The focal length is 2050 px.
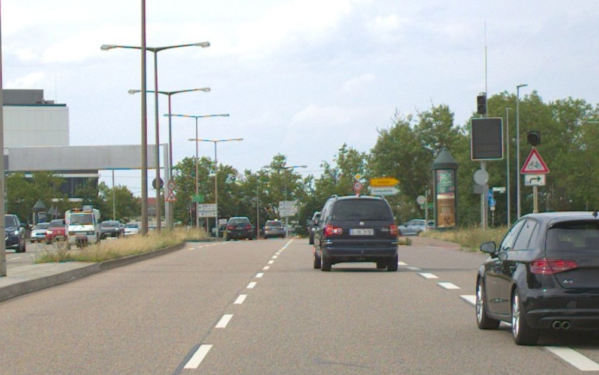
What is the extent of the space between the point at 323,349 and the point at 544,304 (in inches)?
91.7

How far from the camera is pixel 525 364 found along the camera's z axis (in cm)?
1919

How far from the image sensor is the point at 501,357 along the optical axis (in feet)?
66.1

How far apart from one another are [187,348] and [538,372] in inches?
170

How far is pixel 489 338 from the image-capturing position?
2305 centimetres

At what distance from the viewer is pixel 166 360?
19.5 meters

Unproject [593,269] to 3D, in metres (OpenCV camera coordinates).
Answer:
(2.94, 0.81, 20.53)

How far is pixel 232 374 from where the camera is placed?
18.0 m

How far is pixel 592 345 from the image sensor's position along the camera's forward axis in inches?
855

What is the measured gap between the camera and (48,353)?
20.2 metres

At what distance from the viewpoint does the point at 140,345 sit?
2147 cm

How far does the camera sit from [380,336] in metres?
23.3

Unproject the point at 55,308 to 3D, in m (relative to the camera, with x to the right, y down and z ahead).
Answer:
(-3.47, 1.71, 29.15)

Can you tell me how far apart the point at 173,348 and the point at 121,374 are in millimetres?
3224

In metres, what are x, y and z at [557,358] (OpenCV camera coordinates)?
(2.51, 1.66, 20.02)
